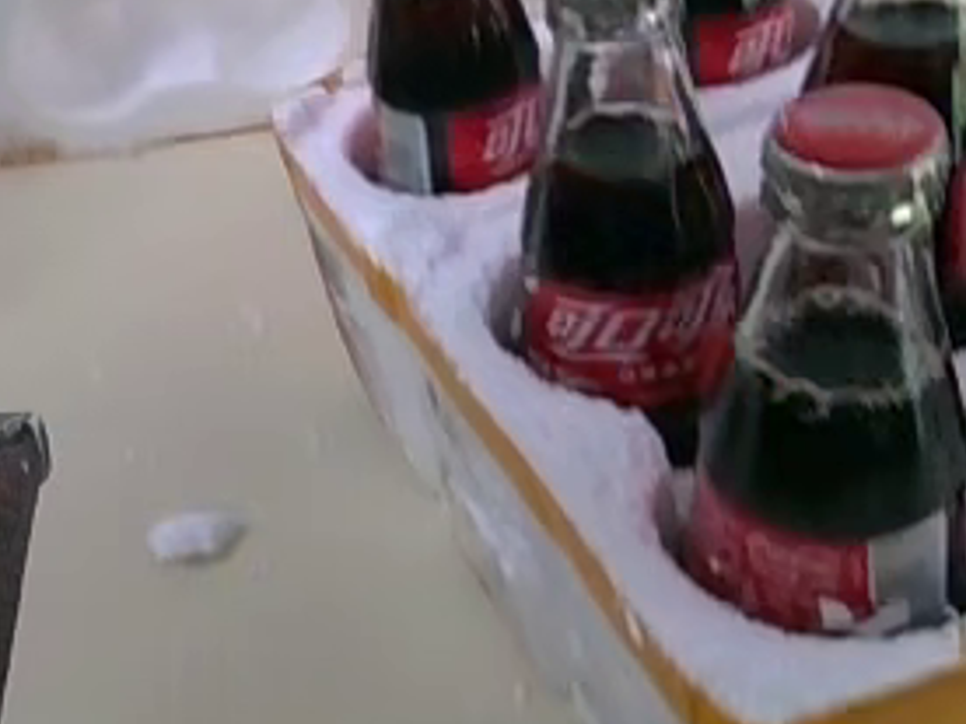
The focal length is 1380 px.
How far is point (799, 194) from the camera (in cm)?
21.5
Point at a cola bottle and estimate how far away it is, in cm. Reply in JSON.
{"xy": [628, 218], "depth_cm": 29.1}
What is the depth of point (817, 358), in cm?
23.2
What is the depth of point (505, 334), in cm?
33.0
